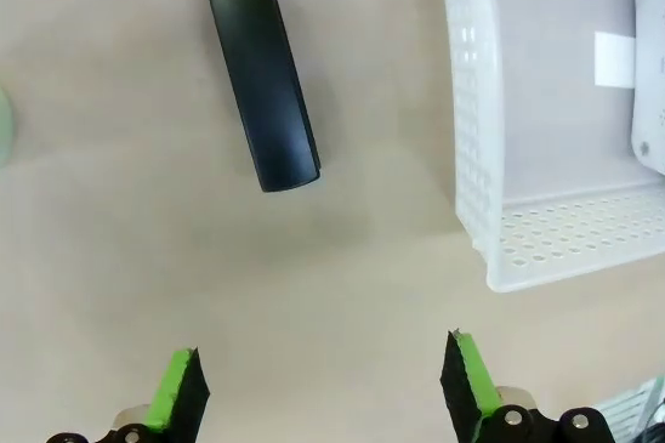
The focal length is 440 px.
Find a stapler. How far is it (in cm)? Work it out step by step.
Position in the image: (261, 74)
Opposite edges: (231, 81), (294, 64)
Size in pixels = sqrt((294 - 231)^2 + (81 - 64)^2) = 65 px
Actual size ≈ 2.9 cm
Distance from the camera = focal length * actual size / size in pixels = 440 * 2.9 / 65 = 19.6 cm
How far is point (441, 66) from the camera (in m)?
0.228
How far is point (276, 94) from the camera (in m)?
0.187
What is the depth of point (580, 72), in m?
0.228
